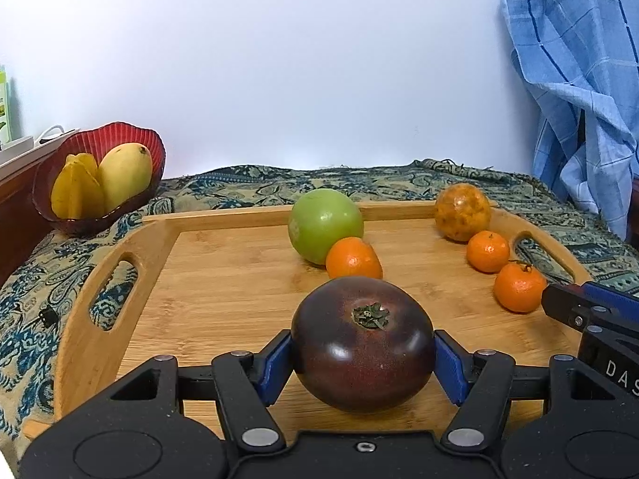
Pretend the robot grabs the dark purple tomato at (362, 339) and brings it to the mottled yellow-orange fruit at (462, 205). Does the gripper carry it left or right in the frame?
right
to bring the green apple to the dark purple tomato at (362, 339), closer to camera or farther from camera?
closer
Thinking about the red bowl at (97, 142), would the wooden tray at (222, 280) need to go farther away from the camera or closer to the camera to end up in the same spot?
farther
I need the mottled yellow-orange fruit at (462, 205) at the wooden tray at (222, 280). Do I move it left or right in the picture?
left
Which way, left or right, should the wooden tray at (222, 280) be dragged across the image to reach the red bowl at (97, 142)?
left
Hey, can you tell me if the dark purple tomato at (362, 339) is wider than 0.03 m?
yes
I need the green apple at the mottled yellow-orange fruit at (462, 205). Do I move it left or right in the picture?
right
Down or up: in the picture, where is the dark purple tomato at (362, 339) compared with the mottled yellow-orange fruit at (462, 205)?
down
